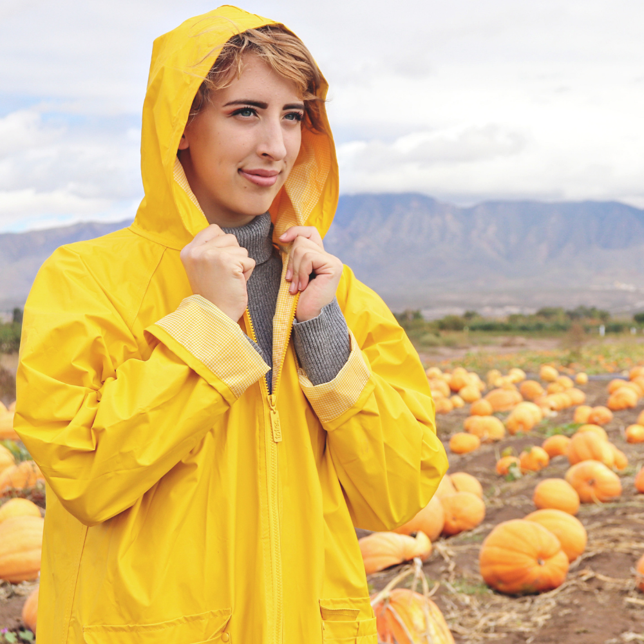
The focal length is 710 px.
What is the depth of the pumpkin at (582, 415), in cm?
929.7
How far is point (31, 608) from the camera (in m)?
3.514
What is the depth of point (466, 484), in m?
6.480
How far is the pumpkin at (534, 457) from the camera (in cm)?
746.1
